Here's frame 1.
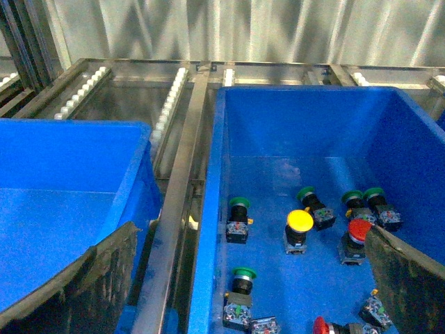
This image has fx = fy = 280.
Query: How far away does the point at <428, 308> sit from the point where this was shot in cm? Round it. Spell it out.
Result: seven centimetres
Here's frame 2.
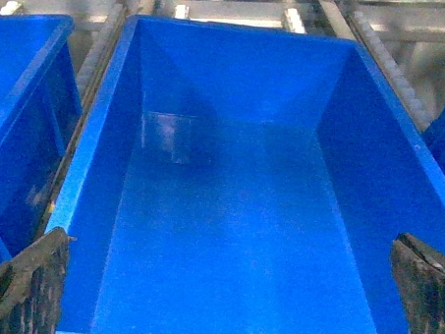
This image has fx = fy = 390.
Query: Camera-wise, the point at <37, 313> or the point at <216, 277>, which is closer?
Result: the point at <37, 313>
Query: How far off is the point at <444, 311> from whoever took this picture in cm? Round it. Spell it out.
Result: nine centimetres
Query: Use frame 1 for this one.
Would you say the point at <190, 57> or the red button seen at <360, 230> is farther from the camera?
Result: the point at <190, 57>
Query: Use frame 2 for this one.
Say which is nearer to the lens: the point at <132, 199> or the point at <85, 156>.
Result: the point at <85, 156>
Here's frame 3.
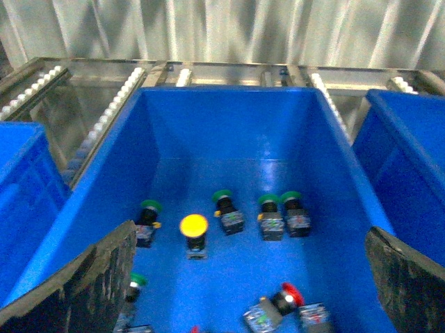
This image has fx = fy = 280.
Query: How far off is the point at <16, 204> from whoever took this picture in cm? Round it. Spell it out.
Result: thirty-six centimetres
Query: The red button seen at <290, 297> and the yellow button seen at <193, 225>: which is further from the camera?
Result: the yellow button
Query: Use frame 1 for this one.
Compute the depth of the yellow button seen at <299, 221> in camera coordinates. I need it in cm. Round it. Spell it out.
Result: forty-two centimetres
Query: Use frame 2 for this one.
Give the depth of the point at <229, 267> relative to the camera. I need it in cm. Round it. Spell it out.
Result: forty-seven centimetres
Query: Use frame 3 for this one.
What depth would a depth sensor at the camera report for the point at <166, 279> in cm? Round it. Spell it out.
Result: forty-three centimetres
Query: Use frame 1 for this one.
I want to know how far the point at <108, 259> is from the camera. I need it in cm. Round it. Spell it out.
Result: eight centimetres
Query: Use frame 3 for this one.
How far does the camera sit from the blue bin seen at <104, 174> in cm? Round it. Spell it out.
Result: thirty-eight centimetres
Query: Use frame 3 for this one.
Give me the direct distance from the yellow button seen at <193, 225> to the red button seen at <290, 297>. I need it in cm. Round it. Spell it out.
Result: eighteen centimetres
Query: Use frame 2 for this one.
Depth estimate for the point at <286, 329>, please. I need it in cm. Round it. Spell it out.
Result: forty-three centimetres
